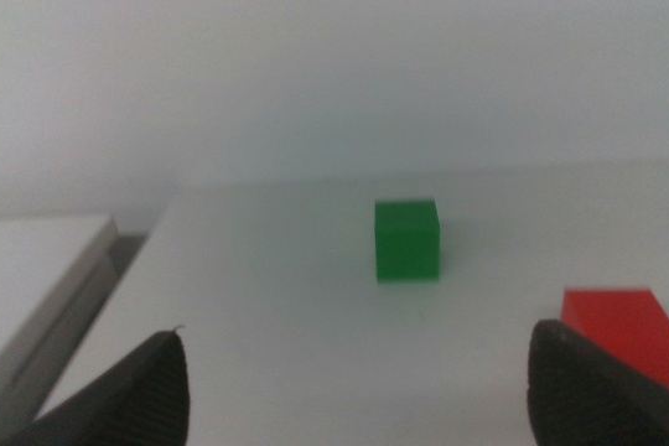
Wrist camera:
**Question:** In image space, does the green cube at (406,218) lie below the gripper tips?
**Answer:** No

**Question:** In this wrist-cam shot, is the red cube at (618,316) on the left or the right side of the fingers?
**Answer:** Right

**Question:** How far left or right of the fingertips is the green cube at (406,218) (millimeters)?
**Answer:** 51 mm to the right

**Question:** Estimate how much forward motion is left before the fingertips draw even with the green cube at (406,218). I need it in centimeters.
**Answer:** Approximately 32.5 cm

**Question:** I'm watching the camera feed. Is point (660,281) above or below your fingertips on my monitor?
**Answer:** Above

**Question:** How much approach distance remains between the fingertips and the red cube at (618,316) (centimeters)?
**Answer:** Approximately 19.1 cm

